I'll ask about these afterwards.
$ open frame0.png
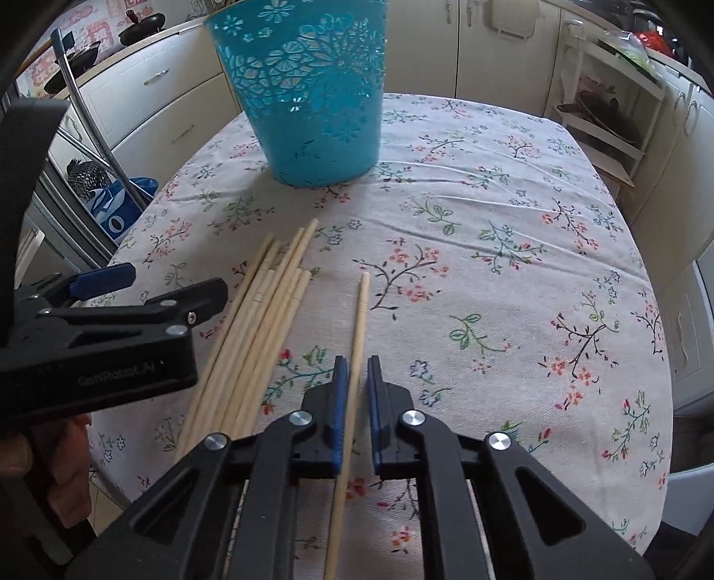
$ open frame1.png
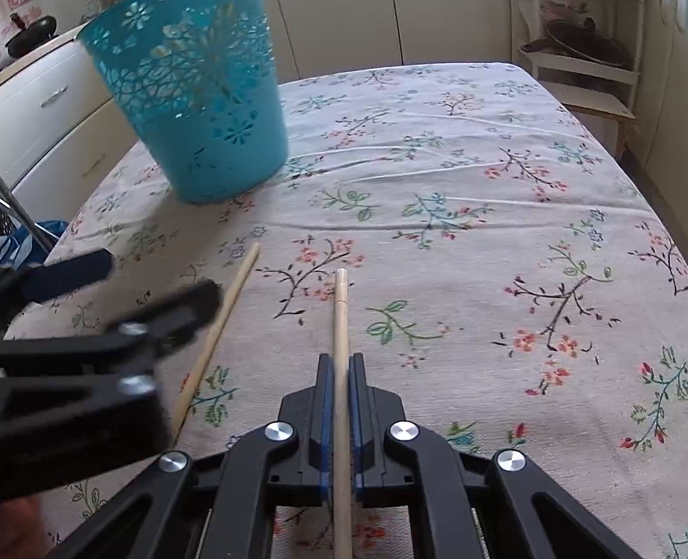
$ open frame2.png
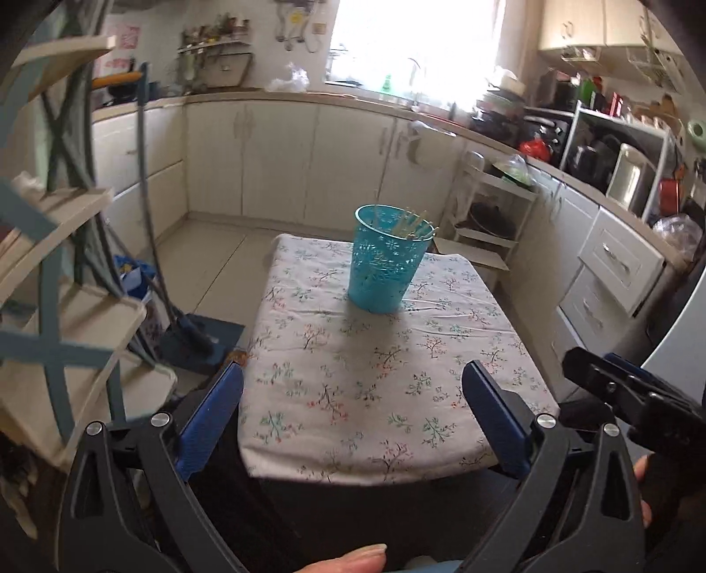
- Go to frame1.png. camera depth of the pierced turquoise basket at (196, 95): 0.167 m
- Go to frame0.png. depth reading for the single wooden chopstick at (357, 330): 0.141 m
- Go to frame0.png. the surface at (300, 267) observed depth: 0.167 m
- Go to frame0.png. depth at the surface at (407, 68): 0.797 m
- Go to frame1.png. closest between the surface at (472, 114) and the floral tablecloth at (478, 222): the floral tablecloth at (478, 222)
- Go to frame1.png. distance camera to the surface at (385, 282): 0.158 m
